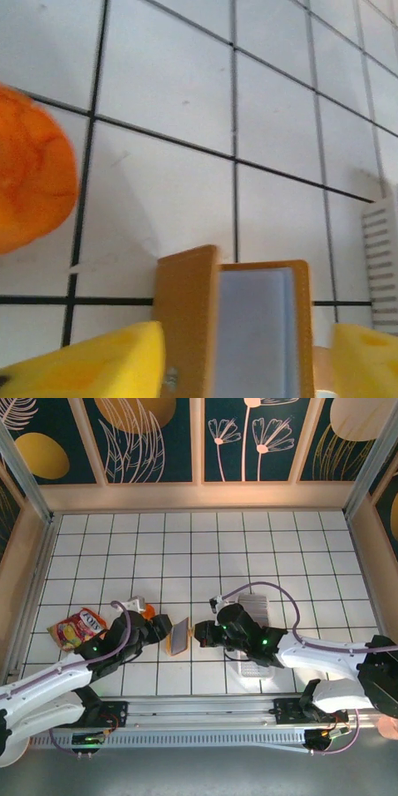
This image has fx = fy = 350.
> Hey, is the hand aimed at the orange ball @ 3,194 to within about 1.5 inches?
no
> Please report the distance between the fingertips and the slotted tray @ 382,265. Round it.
10 inches
